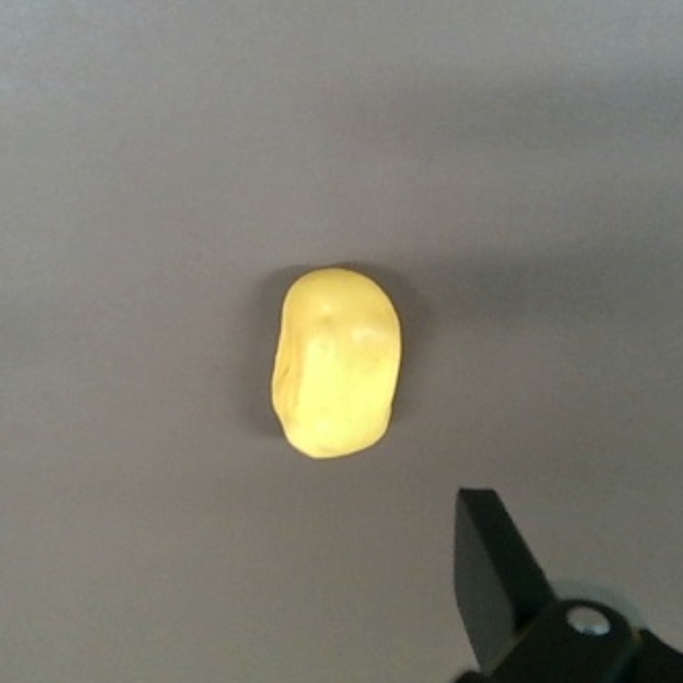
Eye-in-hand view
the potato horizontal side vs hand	right
